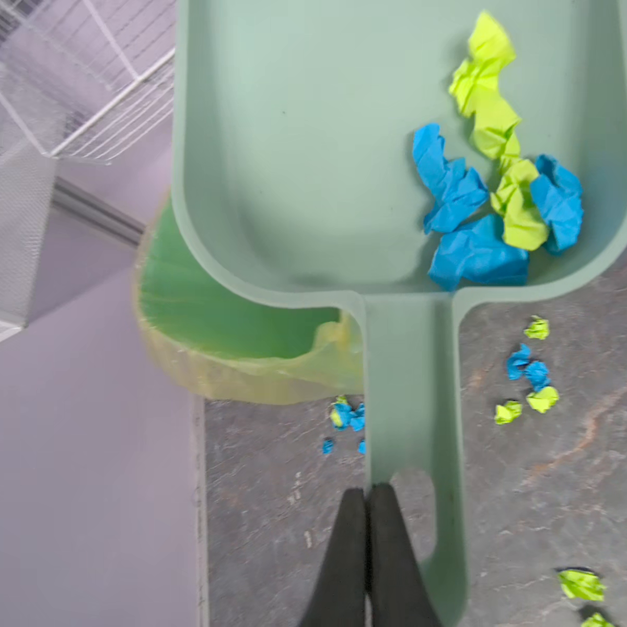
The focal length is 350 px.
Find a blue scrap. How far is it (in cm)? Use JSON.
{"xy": [457, 188], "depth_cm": 14.0}
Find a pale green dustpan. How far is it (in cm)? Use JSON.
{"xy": [311, 83], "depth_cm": 14.8}
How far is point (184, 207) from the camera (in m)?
0.110
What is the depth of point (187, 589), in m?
0.512
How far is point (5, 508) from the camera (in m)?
0.381
